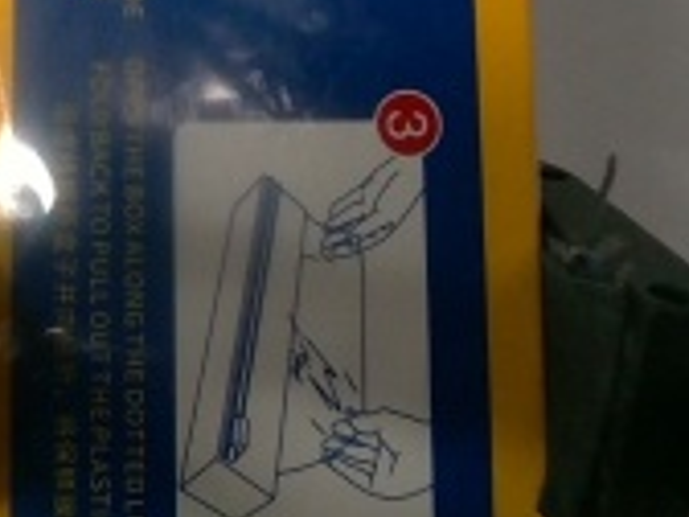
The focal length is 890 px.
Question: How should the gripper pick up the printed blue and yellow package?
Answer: Grip it gently by its sides so the packaging doesn't get crushed.

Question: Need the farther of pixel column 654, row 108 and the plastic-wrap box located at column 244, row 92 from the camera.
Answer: I'd go with pixel column 654, row 108.

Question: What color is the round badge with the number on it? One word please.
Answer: Red

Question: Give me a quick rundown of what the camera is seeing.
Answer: A glossy printed package fills most of the view, turned sideways, with a line drawing of hands pulling a sheet from a long box. Text in English and Chinese characters runs beside the drawing. A dark green, fabric-like item sits to the right against a plain grayish background.

